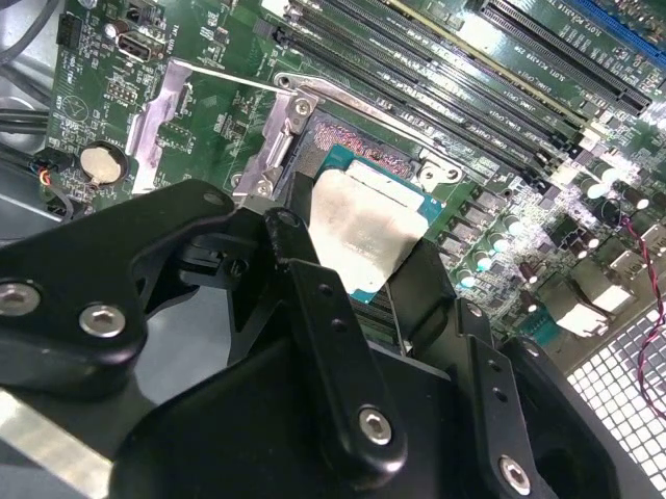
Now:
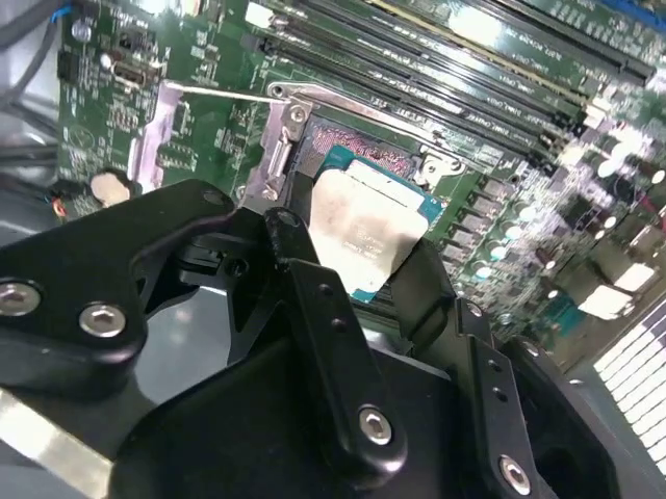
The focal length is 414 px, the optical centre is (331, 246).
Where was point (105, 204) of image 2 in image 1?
[94, 179]
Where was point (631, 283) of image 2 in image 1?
[607, 303]
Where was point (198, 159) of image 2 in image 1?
[195, 142]
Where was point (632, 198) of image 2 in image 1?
[616, 221]
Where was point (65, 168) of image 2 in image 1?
[54, 138]
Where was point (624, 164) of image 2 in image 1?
[612, 189]
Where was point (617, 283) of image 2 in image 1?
[595, 302]
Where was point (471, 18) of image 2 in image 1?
[484, 31]
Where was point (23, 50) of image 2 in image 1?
[22, 9]
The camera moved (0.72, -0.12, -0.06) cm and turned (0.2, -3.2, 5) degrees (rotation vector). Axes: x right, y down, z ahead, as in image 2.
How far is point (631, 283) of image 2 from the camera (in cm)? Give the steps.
Match in image 1: (607, 303)
Lens distortion: small
With the camera's turn undone = (607, 303) rotated by (-0.2, 3.2, -5) degrees = (646, 281)
Shift in x = 646 - 631 = 15 px
Pixels from centre = 646 - 331 = 315 px
Depth = (focal length * move right - pixels from centre * move ahead) / shift = (414 * 0.72 - 315 * (-0.06)) / 15 = (298.08 - (-18.9)) / 15 = 316.98 / 15 = 21.1 cm
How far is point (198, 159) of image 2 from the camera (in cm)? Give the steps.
Match in image 1: (195, 142)
Lens distortion: small
With the camera's turn undone = (195, 142) rotated by (-0.2, 3.2, -5) degrees = (212, 156)
Shift in x = 212 - 198 = 14 px
Pixels from centre = 212 - 331 = -119 px
Depth = (focal length * move right - pixels from centre * move ahead) / shift = (414 * 0.72 - (-119) * (-0.06)) / 14 = (298.08 - 7.14) / 14 = 290.94 / 14 = 20.8 cm
